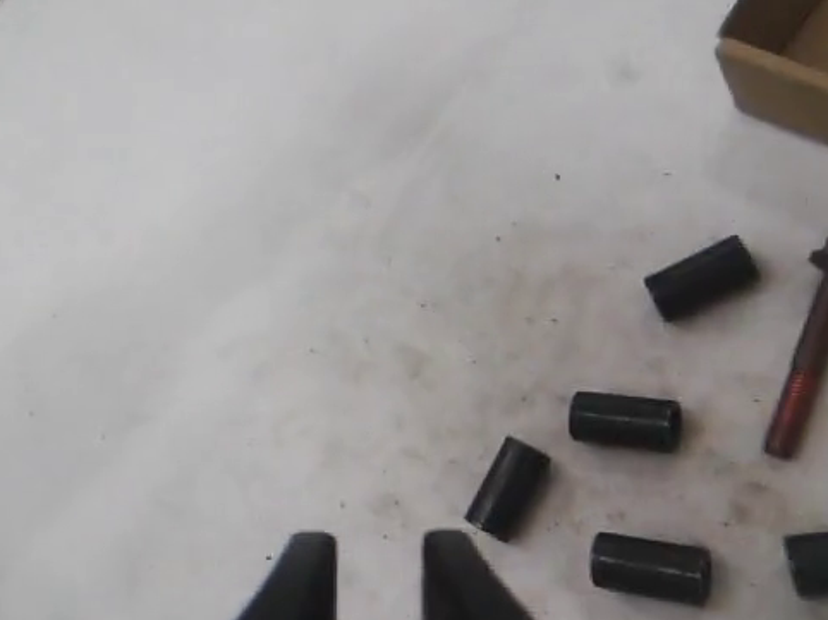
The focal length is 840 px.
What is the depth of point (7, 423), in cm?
45.6
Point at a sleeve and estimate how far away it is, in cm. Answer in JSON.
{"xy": [509, 486], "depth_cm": 29.6}
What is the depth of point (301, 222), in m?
0.40
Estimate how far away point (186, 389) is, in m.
0.40
